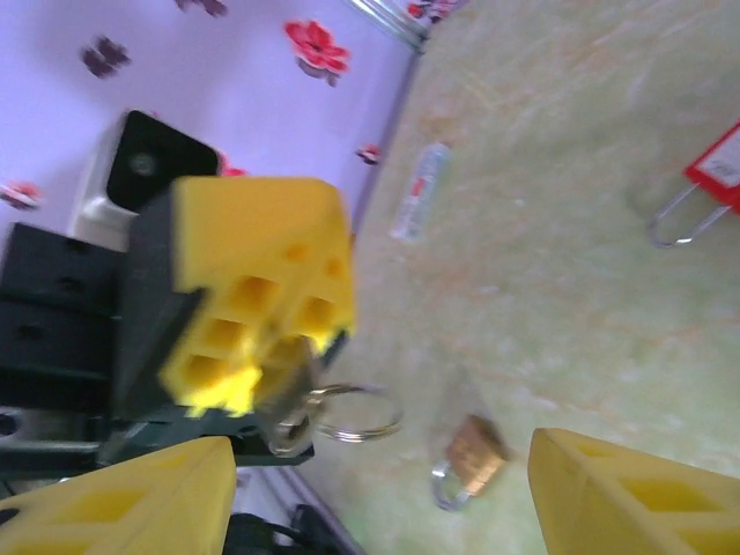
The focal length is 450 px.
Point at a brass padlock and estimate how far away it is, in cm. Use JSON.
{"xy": [472, 457], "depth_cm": 33.9}
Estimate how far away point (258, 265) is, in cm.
10.0
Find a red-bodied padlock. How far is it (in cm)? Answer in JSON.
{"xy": [717, 174], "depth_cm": 25.9}
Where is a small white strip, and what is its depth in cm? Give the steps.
Location: (420, 191)
Opposite edges: (403, 240), (438, 142)
Apparent span = √((438 − 403)² + (240 − 142)²) = 104 px
Real span ≈ 13.0 cm
Depth = focal length × real span / apparent span = 450 × 13.0 / 104 = 56.2 cm
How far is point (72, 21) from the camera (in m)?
0.578
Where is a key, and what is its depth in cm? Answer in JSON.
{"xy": [289, 405], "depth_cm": 12.5}
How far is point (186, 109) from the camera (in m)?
0.650
